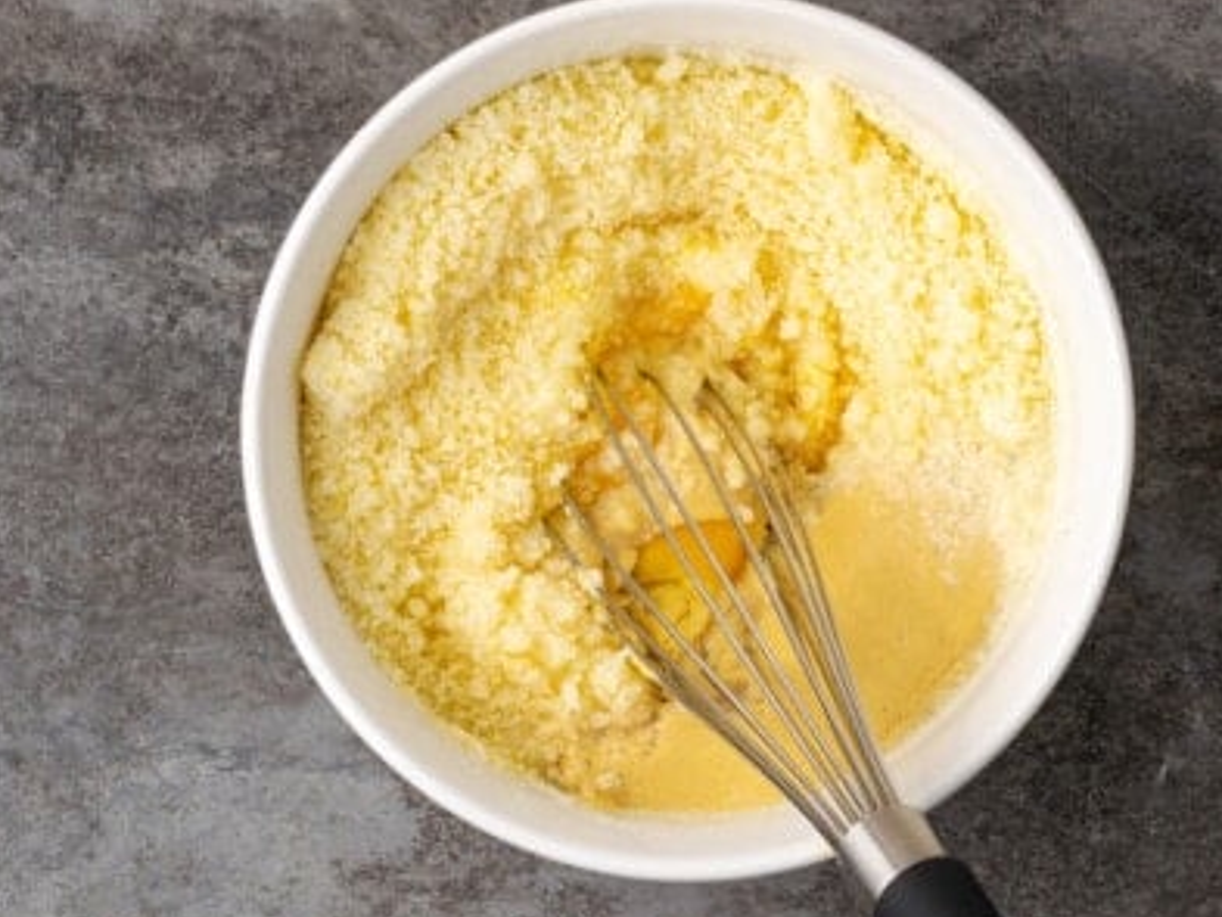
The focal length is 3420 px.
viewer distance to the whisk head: 23.8 inches
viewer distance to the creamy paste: 24.5 inches
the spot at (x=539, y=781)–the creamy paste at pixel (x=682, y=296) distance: 3.6 inches
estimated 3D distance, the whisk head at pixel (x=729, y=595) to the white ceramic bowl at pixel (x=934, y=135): 3.6 inches
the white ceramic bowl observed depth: 24.2 inches
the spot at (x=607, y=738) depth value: 24.4 inches
